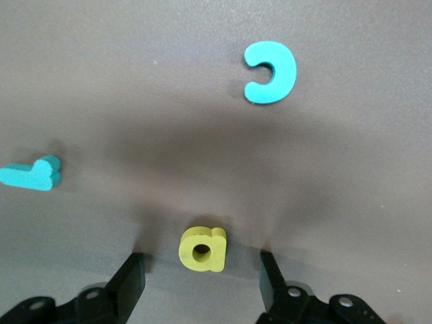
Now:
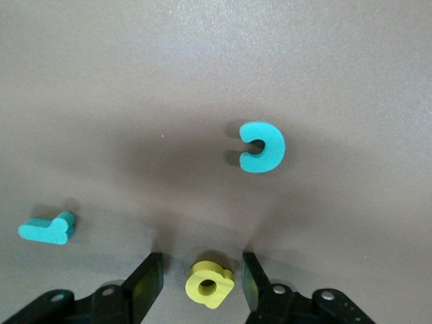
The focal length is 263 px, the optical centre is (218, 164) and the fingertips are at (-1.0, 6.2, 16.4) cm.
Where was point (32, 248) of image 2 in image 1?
[14, 195]
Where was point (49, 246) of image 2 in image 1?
[32, 192]
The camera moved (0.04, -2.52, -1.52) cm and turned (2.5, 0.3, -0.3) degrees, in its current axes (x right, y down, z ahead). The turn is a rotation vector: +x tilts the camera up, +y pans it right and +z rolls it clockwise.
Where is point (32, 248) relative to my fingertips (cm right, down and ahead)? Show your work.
Same point in image 1: (14, 195)
Lens distortion: small
Corrected for the turn = (14, 195) rotated by (-2.5, -0.3, 0.3) degrees = (10, 206)
Disparity in y = 206 - 248 = -42 px
Pixels from centre = 206 - 164 = 42 px
Depth = (focal length * move down - pixels from centre * move ahead) / disparity = (263 * (-2.52) - 42 * (-1.52)) / (-42) = (-662.76 - (-63.84)) / (-42) = -598.92 / (-42) = 14.3 cm
Right of the camera = (x - centre x) * depth / focal length = (32 - 218) * 14.3 / 263 = -10.1 cm
Down from the camera = (y - centre y) * depth / focal length = (248 - 164) * 14.3 / 263 = 4.6 cm
Offset = (right, down, depth) - fingertips = (-10.1, 4.6, 14.3) - (-1.0, 6.2, 16.4) = (-9.1, -1.6, -2.1) cm
Between the fingers? no
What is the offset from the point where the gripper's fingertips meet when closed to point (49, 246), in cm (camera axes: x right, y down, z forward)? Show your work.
Same point in image 1: (32, 192)
Lens distortion: small
Corrected for the turn = (32, 192) rotated by (-2.5, -0.3, 0.3) degrees = (29, 203)
Disparity in y = 203 - 246 = -43 px
Pixels from centre = 203 - 164 = 39 px
Depth = (focal length * move down - pixels from centre * move ahead) / disparity = (263 * (-2.52) - 39 * (-1.52)) / (-43) = (-662.76 - (-59.28)) / (-43) = -603.48 / (-43) = 14.0 cm
Right of the camera = (x - centre x) * depth / focal length = (49 - 218) * 14.0 / 263 = -9.0 cm
Down from the camera = (y - centre y) * depth / focal length = (246 - 164) * 14.0 / 263 = 4.4 cm
Offset = (right, down, depth) - fingertips = (-9.0, 4.4, 14.0) - (-1.0, 6.2, 16.4) = (-8.0, -1.8, -2.4) cm
Between the fingers? no
